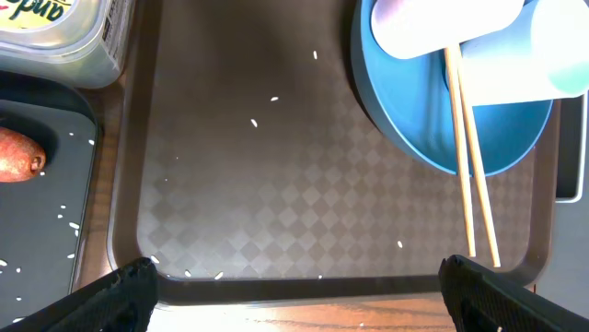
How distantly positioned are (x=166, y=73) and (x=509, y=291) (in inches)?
8.29

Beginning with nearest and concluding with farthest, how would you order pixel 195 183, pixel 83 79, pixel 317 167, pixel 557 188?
pixel 83 79 < pixel 195 183 < pixel 317 167 < pixel 557 188

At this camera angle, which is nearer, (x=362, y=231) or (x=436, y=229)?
(x=362, y=231)

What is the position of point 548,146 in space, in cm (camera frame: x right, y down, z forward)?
(27.3, -2.2, 32.0)

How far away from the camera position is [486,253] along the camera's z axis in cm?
29.9

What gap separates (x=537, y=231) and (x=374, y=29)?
0.278m

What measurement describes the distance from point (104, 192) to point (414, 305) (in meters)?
0.269

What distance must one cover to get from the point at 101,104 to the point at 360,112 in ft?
0.613

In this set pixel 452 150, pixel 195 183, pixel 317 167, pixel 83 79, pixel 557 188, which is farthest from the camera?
pixel 557 188

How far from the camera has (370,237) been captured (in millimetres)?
253

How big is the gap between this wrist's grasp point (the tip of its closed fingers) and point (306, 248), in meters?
0.141

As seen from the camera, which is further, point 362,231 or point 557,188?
point 557,188

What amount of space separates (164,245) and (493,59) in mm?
276

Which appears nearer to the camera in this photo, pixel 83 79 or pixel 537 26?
pixel 83 79

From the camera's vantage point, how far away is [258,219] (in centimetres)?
22.0

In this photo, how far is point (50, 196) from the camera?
17.7cm

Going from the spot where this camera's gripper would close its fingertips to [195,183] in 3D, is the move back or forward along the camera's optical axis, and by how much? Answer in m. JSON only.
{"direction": "forward", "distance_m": 0.111}

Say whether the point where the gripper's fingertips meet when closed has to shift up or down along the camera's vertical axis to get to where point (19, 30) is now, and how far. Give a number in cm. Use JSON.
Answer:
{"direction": "up", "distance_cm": 7.8}

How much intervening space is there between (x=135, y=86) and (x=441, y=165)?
0.220m

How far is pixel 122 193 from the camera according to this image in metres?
0.183

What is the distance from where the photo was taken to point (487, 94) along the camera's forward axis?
0.813 feet

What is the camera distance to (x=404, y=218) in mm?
265

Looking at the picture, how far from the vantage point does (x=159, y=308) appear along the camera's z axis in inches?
7.28

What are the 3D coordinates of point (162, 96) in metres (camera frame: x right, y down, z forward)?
(-0.090, -0.047, 0.199)

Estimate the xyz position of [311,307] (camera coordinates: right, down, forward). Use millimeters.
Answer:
(12, 112, 237)

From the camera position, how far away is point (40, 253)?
0.175 m

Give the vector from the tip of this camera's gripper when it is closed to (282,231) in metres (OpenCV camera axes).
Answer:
(-0.010, 0.016, 0.131)
